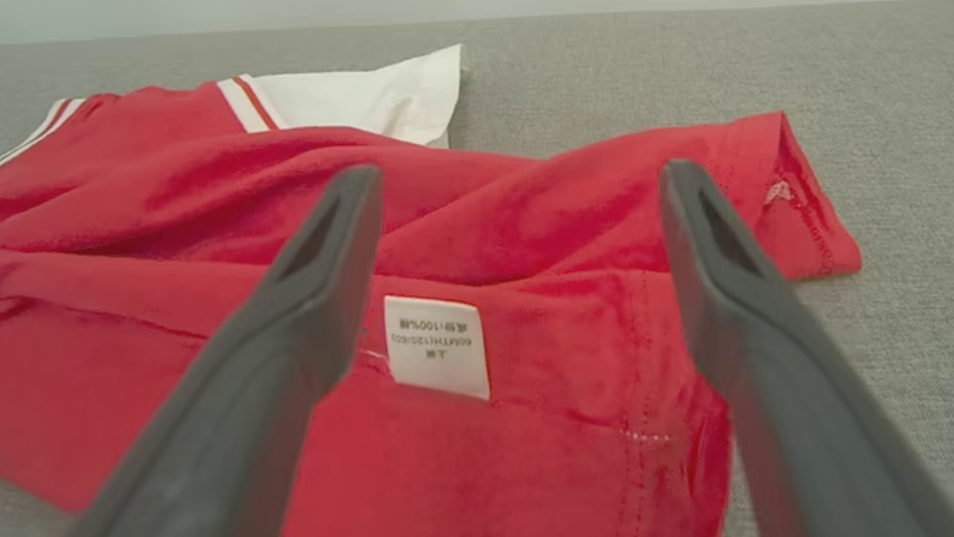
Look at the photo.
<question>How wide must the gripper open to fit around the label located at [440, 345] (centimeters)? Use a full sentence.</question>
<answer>The label located at [440, 345] is approximately 2.6cm in width.</answer>
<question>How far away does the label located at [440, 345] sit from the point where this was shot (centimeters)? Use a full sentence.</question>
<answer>The distance between the lens and the label located at [440, 345] is 18.3cm.</answer>
